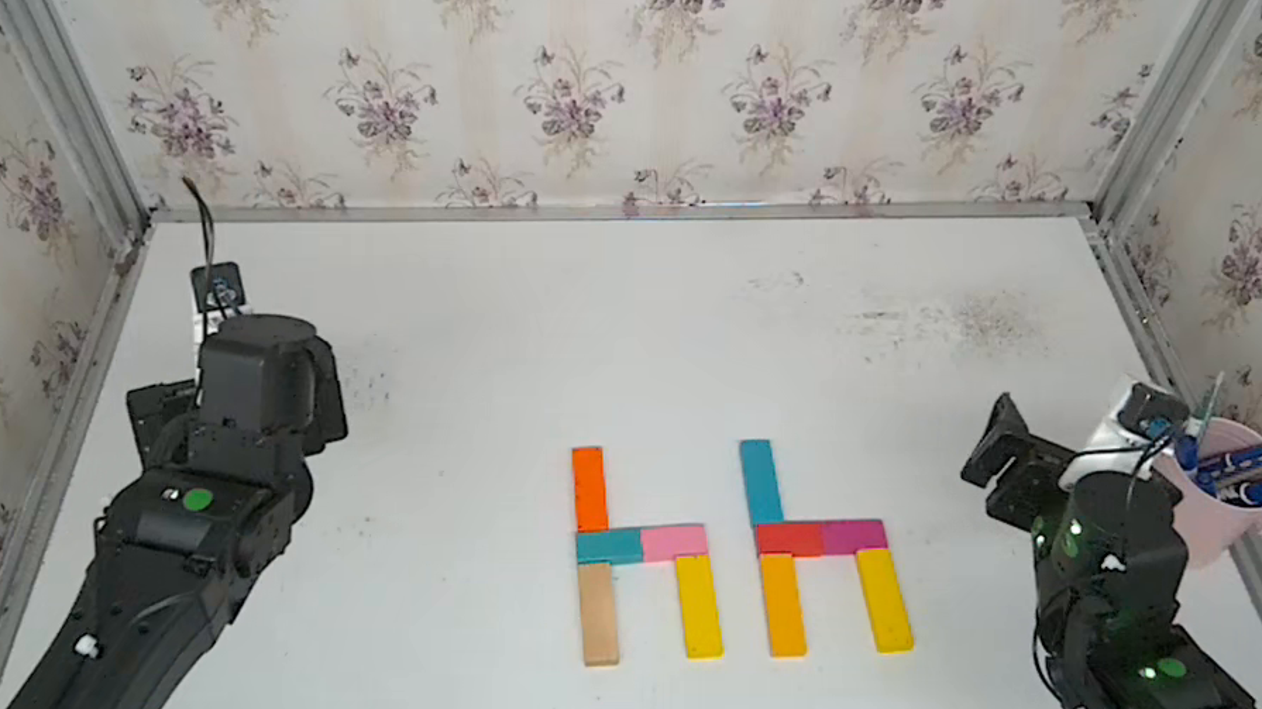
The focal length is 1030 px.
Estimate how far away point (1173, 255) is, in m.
1.18
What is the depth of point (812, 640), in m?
0.90
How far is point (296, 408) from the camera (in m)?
0.61
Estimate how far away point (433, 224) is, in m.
1.24
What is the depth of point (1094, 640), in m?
0.62
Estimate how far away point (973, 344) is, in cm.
111.1
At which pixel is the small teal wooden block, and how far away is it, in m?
(616, 544), 0.950 m
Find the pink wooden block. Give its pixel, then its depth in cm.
(664, 543), 94.8 cm
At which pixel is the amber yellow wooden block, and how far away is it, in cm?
(786, 636), 90.3 cm
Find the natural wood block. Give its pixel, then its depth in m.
(597, 591), 0.923 m
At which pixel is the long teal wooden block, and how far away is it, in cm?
(766, 503), 96.4 cm
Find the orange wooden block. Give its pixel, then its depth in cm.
(590, 499), 97.3 cm
